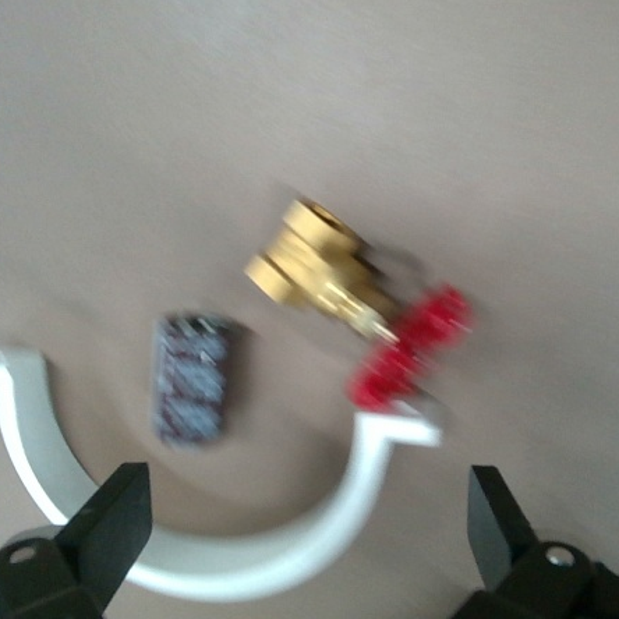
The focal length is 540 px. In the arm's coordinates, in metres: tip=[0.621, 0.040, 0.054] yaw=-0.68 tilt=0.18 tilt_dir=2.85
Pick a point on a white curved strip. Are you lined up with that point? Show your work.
White curved strip: at (179, 563)
Where the gripper would land: (342, 418)
Offset right in the picture ≈ -0.071 m
Offset up in the picture ≈ -0.065 m
Picture right, in the arm's axes = (cos(yaw), sin(yaw)) = (cos(-0.68), sin(-0.68)) = (0.778, -0.629)
Picture up, in the arm's axes = (-sin(yaw), cos(yaw)) = (0.629, 0.778)
Move = offset right * picture right + offset up * picture up = -0.071 * (0.778, -0.629) + (-0.065) * (0.629, 0.778) = (-0.096, -0.006) m
Target = tip + move = (0.621, 0.040) + (-0.096, -0.006) = (0.525, 0.034) m
Length of the move = sqrt((-0.096)^2 + (-0.006)^2) = 0.096 m
Lined up (within 0.02 m)? 0.096 >= 0.02, so no
